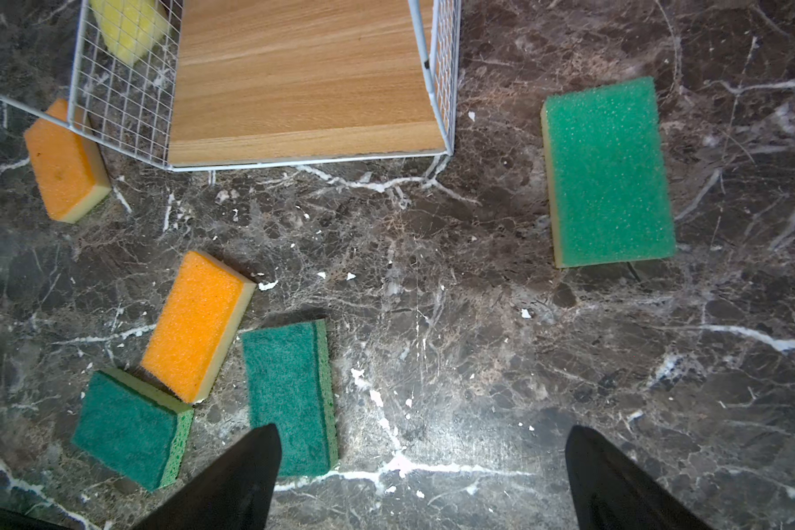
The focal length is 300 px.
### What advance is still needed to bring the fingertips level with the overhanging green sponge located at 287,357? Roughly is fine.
13 cm

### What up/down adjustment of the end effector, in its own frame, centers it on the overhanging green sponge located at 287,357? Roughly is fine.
9 cm down

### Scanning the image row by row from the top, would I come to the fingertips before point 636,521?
yes

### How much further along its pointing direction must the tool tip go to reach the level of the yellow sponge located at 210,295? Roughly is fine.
17 cm

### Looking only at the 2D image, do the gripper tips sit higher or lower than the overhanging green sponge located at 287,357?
lower

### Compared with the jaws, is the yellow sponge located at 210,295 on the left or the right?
left

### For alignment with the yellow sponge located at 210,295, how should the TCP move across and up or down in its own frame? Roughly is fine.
20 cm left, then 5 cm down

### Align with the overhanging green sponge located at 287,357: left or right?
left

